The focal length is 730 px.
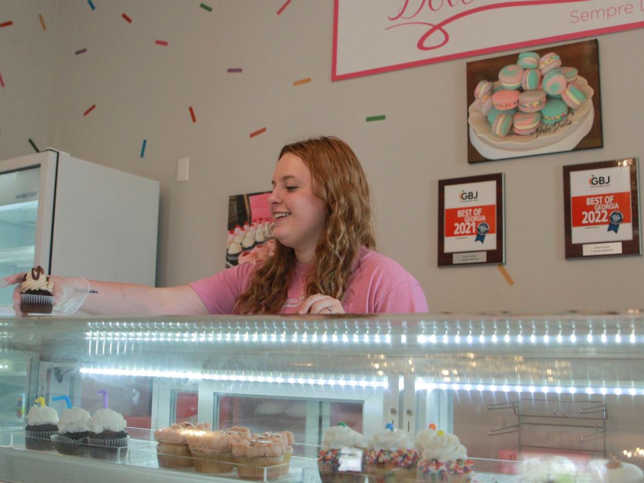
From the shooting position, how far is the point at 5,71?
14.1 ft

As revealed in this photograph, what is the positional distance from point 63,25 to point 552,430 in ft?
14.4

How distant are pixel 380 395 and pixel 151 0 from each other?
3556 millimetres

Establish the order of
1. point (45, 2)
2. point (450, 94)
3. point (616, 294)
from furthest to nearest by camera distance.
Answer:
point (45, 2) > point (450, 94) > point (616, 294)

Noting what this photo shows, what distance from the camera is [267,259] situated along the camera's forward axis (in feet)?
7.46

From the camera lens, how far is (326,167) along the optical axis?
2149 mm

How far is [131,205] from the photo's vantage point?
375cm

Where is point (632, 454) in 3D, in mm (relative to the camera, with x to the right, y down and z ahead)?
(472, 325, 1110)

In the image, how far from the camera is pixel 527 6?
3.01 m

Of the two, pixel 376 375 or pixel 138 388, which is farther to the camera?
pixel 138 388

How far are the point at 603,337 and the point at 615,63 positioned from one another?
2040 mm

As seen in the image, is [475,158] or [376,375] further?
[475,158]

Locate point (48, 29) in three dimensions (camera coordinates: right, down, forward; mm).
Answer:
(-1743, -1349, 4603)

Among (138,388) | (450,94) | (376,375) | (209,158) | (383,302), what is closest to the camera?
(376,375)

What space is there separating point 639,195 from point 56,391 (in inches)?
83.0

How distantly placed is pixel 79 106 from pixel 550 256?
301 cm

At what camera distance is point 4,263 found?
3.75m

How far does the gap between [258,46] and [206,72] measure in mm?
351

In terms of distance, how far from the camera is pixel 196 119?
394 cm

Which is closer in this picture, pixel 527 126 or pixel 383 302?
pixel 383 302

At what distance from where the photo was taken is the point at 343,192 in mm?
2126

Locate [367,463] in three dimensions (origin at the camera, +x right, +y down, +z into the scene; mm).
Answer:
(78, 385, 1259)

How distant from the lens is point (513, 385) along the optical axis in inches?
47.3
